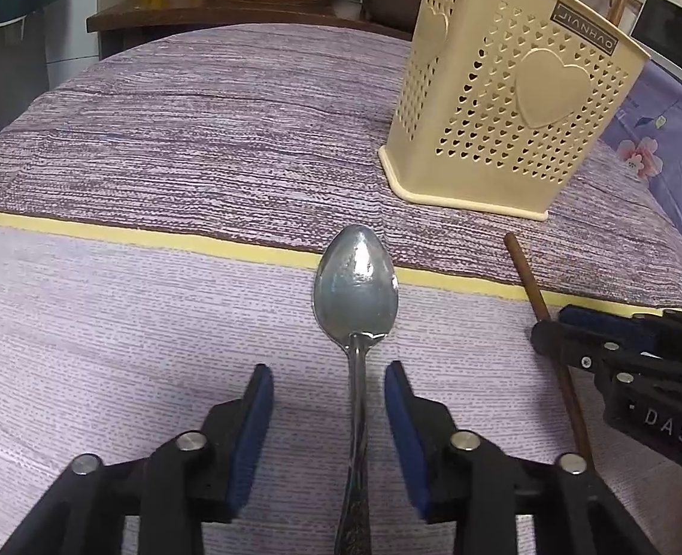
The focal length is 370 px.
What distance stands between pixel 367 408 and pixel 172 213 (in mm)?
135

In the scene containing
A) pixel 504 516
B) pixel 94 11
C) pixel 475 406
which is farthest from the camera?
pixel 94 11

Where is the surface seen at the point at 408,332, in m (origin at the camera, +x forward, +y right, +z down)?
(0.160, 0.030, 0.024)

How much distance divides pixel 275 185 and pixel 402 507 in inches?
6.87

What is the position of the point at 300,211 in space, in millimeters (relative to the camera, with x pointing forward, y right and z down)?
(195, -22, -36)

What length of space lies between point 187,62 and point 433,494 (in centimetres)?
40.4

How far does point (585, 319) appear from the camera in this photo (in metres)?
0.162

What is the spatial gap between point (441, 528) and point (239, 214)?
171 millimetres

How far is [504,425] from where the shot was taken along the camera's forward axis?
139mm

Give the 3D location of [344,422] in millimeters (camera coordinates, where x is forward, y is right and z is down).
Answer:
(128, 2, 53)

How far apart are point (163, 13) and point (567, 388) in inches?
33.42

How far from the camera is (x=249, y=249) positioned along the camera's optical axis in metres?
0.171

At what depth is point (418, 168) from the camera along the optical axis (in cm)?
20.6

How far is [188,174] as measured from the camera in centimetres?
19.7

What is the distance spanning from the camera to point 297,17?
595 millimetres

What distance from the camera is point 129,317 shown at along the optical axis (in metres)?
0.134

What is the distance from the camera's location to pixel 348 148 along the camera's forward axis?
247 mm

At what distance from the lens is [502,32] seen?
135mm

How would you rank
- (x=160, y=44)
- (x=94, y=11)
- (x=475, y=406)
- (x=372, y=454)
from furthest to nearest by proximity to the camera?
(x=94, y=11) > (x=160, y=44) > (x=475, y=406) > (x=372, y=454)

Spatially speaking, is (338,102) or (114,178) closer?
(114,178)

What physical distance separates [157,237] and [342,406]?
0.386 ft

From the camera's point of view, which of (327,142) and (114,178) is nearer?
(114,178)

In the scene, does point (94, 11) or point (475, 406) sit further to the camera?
point (94, 11)
